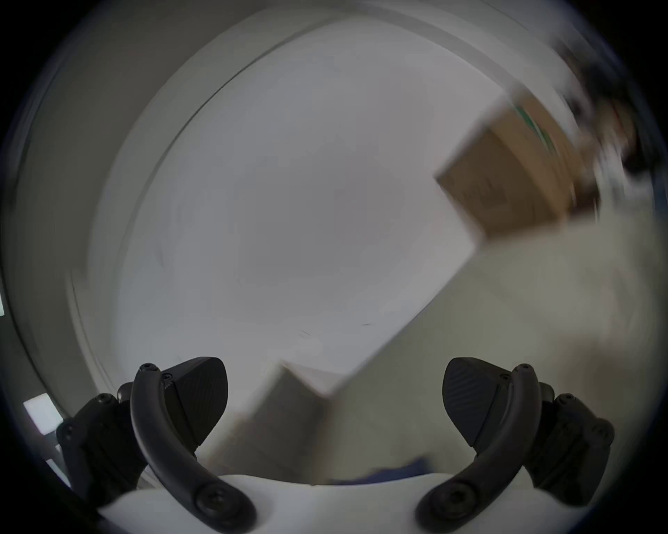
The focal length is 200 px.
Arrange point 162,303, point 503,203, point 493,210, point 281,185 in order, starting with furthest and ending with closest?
1. point 162,303
2. point 281,185
3. point 493,210
4. point 503,203

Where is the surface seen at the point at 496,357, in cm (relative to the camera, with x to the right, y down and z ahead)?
(40.6, 22.5, 35.3)

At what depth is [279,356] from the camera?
1245mm

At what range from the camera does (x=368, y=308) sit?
1.116 meters

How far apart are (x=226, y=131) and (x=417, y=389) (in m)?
2.055

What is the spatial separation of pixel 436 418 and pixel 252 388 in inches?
56.91

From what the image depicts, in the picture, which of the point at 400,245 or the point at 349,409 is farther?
the point at 400,245

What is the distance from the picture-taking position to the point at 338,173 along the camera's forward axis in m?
1.096

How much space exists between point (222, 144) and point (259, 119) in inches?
14.77

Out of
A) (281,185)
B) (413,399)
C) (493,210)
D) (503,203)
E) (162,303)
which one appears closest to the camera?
(413,399)

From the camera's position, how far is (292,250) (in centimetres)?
117.5

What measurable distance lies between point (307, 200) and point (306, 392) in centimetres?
117.1

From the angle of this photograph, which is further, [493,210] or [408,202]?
[408,202]

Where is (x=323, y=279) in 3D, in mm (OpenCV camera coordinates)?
(-62, 66, 1153)

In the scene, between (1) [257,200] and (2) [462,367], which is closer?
(2) [462,367]

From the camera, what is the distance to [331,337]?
1168mm

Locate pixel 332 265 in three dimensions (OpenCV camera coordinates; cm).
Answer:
(-1.1, -1.5, 113.9)

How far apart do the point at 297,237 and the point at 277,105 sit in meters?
1.063

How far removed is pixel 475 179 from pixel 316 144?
3.092 ft

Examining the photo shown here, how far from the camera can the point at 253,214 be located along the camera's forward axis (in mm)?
1208

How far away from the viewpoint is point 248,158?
3.917 ft

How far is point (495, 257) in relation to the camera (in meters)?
0.659

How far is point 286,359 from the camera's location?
1236 mm
